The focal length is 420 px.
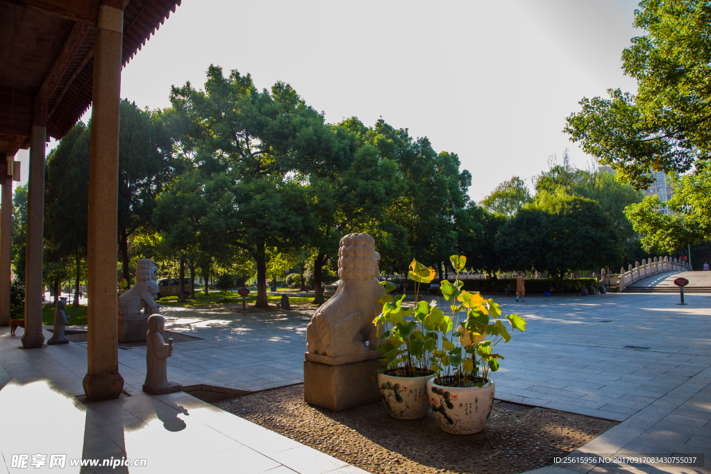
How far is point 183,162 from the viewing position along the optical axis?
21500mm

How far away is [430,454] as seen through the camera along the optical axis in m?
3.49

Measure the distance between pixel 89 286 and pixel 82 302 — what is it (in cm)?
3369

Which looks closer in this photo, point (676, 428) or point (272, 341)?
point (676, 428)

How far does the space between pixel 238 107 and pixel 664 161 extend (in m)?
15.7

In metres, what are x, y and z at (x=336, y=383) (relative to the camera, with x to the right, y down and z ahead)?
(-0.21, 1.61, 4.61)

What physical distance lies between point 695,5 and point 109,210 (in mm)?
13260

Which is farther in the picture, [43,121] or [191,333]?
[191,333]

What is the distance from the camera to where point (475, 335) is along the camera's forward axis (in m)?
3.98

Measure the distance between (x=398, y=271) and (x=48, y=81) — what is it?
25.2 metres

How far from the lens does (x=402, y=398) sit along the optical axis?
13.9ft

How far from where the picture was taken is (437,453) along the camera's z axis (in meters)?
3.52

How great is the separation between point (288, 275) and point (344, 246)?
1631 inches

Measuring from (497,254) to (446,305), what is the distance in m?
11.7

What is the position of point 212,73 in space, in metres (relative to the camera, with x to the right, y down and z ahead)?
(-6.64, -7.62, 19.50)

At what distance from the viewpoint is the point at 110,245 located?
15.9 ft

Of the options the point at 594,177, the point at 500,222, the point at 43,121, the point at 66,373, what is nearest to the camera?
the point at 66,373

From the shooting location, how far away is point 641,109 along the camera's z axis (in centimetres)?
1084

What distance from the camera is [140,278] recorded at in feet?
35.6

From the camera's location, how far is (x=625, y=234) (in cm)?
3759

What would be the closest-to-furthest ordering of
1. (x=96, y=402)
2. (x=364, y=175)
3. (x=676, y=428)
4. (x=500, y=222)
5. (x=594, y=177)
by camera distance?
1. (x=676, y=428)
2. (x=96, y=402)
3. (x=364, y=175)
4. (x=500, y=222)
5. (x=594, y=177)

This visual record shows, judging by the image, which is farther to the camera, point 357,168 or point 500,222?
point 500,222

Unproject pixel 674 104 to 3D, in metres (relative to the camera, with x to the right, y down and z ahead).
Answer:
(7.73, -3.21, 10.15)
